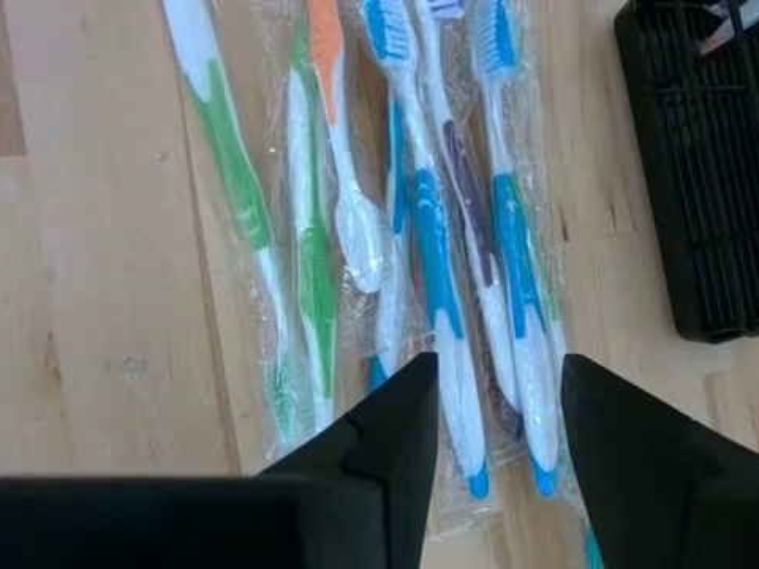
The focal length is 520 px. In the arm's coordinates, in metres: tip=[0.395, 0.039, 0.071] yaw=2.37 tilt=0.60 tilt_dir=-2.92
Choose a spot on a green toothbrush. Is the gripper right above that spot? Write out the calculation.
Green toothbrush: pixel (193, 38)
Where the gripper would land: (402, 364)
Gap right in the image ≈ -0.075 m
Gap up in the image ≈ 0.103 m
Image right, in the arm's axes = (cos(yaw), sin(yaw)) = (cos(2.37), sin(2.37)) = (-0.717, 0.697)
Image up, in the arm's axes = (-sin(yaw), cos(yaw)) = (-0.697, -0.717)
Move = gap right × image right + gap up × image up = -0.075 × (-0.717, 0.697) + 0.103 × (-0.697, -0.717) = (-0.018, -0.126) m
Goal = tip + move = (0.395, 0.039) + (-0.018, -0.126) = (0.377, -0.087) m
Length of the move = √((-0.018)² + (-0.126)²) = 0.127 m
Lined up (within 0.02 m)? 0.127 ≥ 0.02, so no
